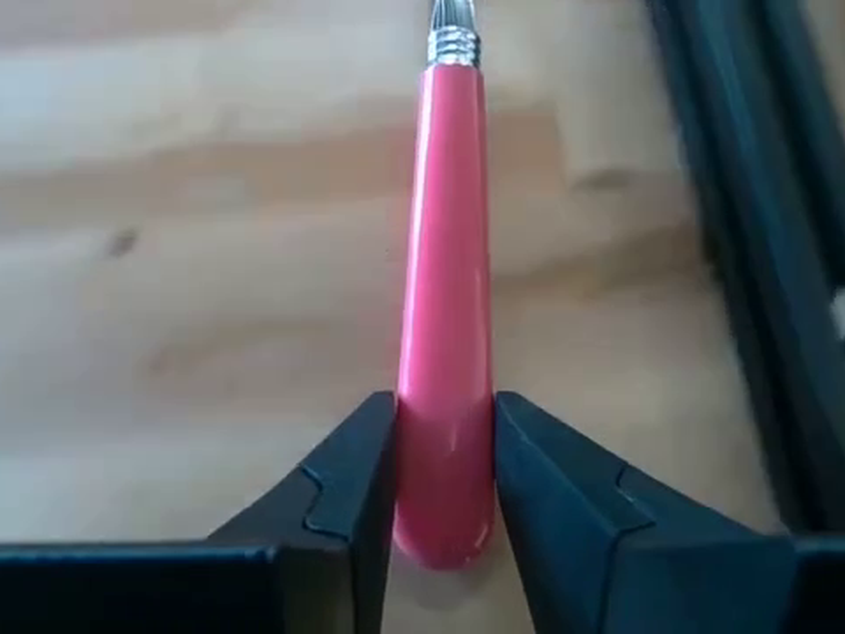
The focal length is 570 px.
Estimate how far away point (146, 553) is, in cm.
3.5
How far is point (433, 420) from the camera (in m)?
0.097
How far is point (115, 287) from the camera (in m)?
0.109
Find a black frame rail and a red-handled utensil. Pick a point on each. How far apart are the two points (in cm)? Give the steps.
Black frame rail: pixel (775, 265), depth ~ 10.5 cm
Red-handled utensil: pixel (449, 265), depth ~ 10.3 cm
Gap in the image plane ~ 6.1 cm
Depth gap = 10.5 - 10.3 = 0.2 cm
Distance = sqrt(gap in the image plane**2 + depth gap**2) = sqrt(6.1**2 + 0.2**2) = 6.1 cm
